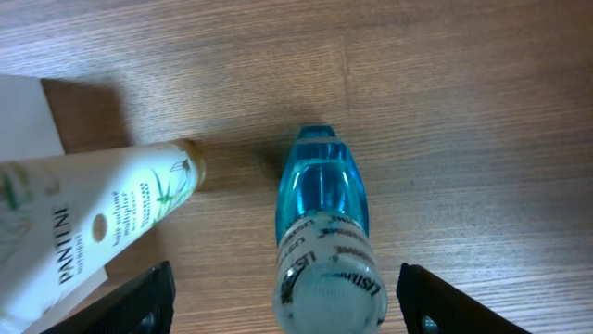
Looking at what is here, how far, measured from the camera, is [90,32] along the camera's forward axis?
0.779 ft

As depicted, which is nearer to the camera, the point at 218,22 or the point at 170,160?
the point at 170,160

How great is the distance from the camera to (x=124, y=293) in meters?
0.069

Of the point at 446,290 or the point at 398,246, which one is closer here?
the point at 446,290

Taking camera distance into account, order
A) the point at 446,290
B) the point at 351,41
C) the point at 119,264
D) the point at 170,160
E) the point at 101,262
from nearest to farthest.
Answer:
the point at 446,290 → the point at 101,262 → the point at 170,160 → the point at 351,41 → the point at 119,264

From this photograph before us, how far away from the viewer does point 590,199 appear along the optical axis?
0.244 meters

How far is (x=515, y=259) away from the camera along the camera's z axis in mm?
258

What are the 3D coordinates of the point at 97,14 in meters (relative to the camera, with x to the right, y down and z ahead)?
(-0.154, -0.119, 0.235)

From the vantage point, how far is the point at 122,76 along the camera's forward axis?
24.3 centimetres

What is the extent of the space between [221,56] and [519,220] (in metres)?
0.280

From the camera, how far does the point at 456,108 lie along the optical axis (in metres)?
0.235

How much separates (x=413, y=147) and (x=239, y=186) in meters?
0.148

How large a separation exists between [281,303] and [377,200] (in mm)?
188

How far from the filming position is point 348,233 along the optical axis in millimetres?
92

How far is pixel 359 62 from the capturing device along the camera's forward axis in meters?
0.232

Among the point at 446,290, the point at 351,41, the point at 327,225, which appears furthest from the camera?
the point at 351,41

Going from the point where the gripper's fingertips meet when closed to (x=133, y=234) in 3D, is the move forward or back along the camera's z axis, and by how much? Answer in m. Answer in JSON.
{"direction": "forward", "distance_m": 0.063}

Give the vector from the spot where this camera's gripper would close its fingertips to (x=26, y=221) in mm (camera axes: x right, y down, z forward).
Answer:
(-90, -16, 5)

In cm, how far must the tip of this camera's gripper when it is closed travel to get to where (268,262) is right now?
18.4

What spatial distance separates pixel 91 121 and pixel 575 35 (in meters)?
0.385

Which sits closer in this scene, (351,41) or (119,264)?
(351,41)

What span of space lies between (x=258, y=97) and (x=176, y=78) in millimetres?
69

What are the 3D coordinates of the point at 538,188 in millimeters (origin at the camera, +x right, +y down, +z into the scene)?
(202, 19, 245)

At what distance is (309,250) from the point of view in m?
0.084

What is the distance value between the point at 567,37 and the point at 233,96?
255mm

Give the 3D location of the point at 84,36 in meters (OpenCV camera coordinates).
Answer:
(-0.167, -0.104, 0.238)

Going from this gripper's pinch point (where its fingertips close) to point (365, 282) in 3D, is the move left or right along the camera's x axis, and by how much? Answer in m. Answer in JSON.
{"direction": "right", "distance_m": 0.019}
